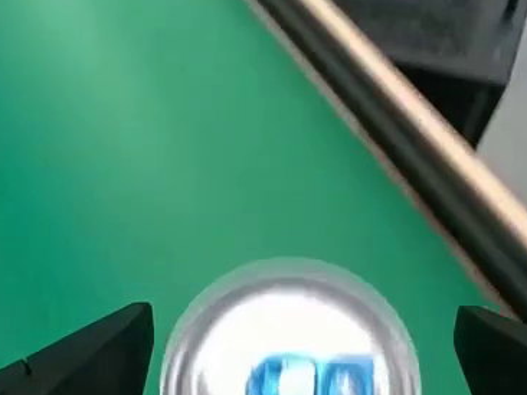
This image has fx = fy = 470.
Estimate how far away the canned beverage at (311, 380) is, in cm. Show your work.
True size ≈ 5.3 cm
Edge pixels: (160, 380), (419, 380)
Size in pixels = 419 - 160 = 259 px
Distance = focal length * true size / size in pixels = 470 * 5.3 / 259 = 9.6 cm
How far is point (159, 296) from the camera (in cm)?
25.2
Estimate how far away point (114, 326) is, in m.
0.090
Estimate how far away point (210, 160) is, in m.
0.293
